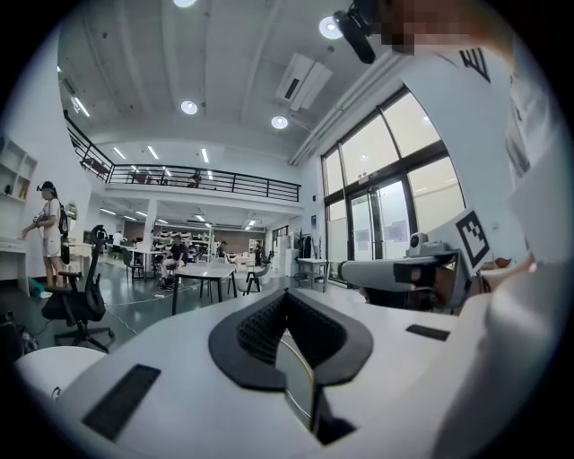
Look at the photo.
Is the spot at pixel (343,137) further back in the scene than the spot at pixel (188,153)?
nope
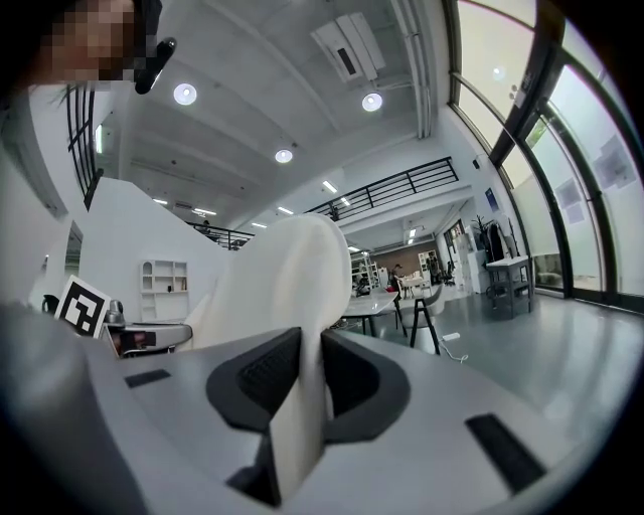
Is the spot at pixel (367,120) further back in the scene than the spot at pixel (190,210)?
nope
